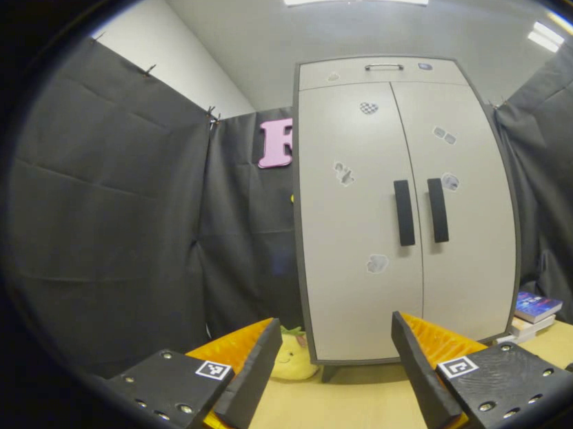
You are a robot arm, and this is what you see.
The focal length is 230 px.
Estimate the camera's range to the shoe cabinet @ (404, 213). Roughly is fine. about 40 centimetres
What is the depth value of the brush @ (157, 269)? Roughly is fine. I don't see any brush in this image.
